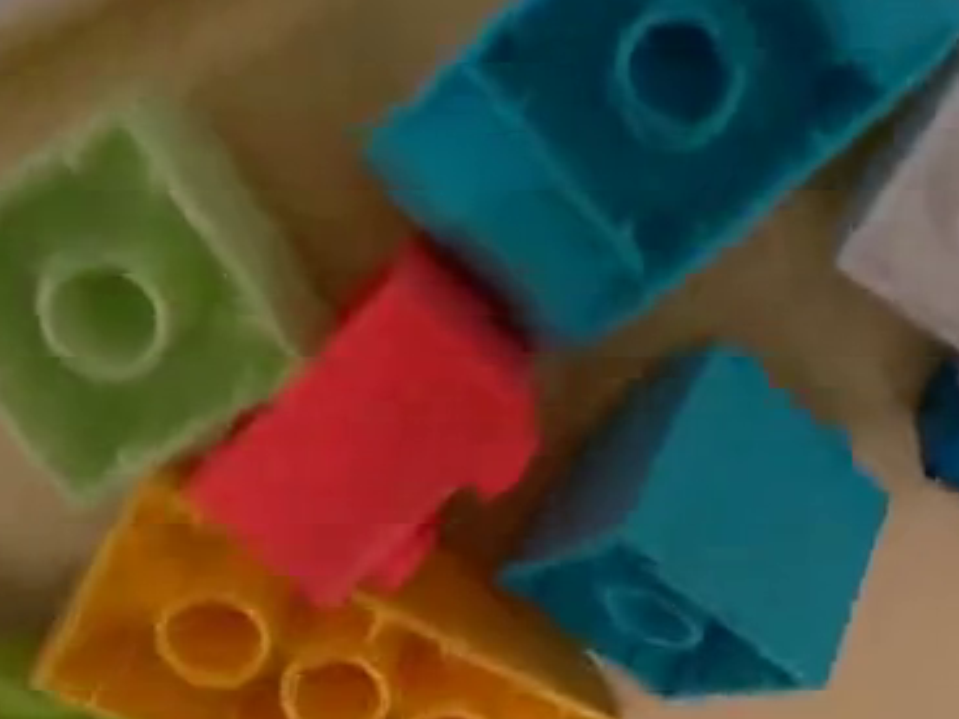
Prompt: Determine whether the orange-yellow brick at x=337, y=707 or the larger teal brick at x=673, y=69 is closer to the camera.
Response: I'd say the larger teal brick.

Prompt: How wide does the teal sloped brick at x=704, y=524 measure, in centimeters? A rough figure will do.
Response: Close to 4 centimeters.

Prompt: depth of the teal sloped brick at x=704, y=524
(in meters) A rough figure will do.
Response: Roughly 0.11 meters from the viewpoint.

